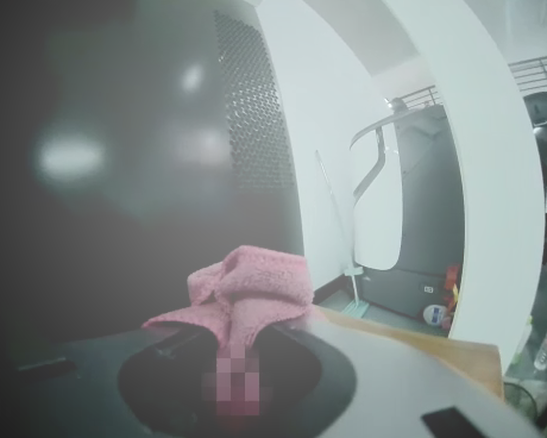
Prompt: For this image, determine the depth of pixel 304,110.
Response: The depth is 49.6 inches.

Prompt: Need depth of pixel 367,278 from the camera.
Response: Around 40.7 inches.

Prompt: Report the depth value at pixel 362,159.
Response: Pixel 362,159 sits about 41.7 inches away.

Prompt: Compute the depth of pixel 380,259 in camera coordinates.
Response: That's 38.8 inches.

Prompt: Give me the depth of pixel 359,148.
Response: It's 42.1 inches away.

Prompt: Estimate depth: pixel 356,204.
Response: Estimated at 44.8 inches.

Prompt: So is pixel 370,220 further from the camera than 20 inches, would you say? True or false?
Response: True.

